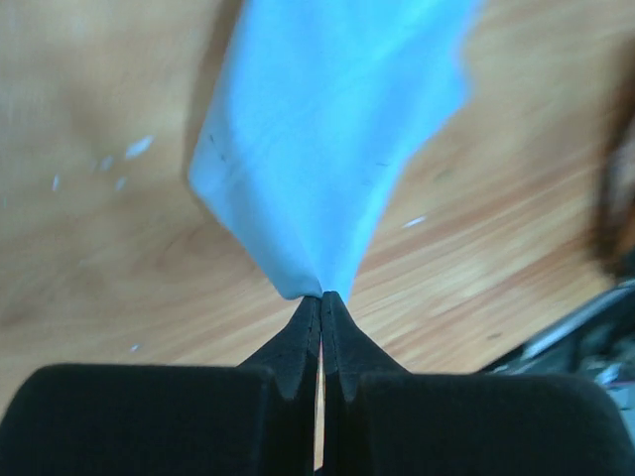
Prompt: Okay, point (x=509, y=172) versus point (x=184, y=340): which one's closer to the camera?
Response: Point (x=184, y=340)

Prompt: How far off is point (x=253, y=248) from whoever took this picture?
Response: Approximately 15.1cm

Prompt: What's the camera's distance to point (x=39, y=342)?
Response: Approximately 15.1cm

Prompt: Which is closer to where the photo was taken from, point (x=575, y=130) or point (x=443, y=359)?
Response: Point (x=575, y=130)

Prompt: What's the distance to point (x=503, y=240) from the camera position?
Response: Approximately 24.3cm

